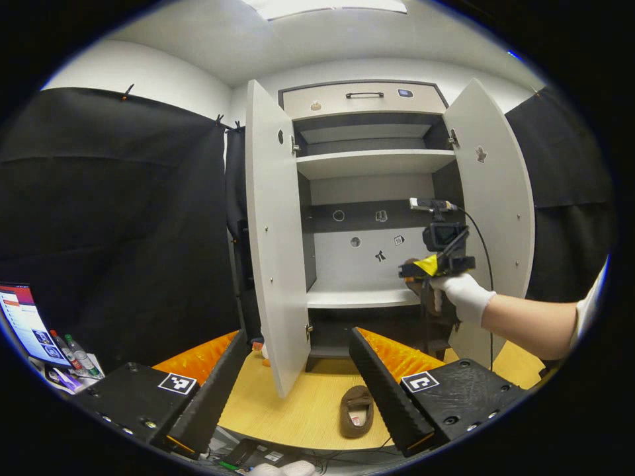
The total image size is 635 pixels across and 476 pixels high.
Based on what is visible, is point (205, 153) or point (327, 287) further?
point (205, 153)

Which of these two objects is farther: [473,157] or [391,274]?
[391,274]

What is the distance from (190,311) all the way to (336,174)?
1.092m

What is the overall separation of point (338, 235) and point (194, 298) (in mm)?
881

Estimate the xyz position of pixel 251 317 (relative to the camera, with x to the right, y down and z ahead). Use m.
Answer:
(-0.470, 0.653, 1.383)

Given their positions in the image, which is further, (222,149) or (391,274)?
(222,149)

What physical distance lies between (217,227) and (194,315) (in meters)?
0.625

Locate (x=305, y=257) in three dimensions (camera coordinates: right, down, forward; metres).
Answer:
(-0.042, 0.077, 0.730)

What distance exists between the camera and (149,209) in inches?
31.23

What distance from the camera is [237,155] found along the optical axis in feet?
4.349

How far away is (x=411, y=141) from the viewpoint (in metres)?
0.760

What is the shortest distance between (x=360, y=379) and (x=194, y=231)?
3.760 ft

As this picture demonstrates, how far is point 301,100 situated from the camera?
22.74 inches

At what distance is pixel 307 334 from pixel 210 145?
135.4 cm

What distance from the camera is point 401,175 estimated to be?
81.0cm

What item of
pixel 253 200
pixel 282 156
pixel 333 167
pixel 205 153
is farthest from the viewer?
pixel 205 153

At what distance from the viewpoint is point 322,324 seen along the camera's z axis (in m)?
0.794

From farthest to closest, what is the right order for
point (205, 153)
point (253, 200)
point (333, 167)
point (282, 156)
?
point (205, 153) > point (333, 167) > point (282, 156) > point (253, 200)

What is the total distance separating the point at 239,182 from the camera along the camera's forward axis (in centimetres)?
133.7

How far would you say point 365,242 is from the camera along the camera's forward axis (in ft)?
2.857

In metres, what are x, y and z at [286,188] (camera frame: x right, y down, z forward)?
(-0.075, -0.141, 0.507)

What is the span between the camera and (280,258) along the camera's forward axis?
16.98 inches

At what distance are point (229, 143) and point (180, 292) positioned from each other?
1186mm
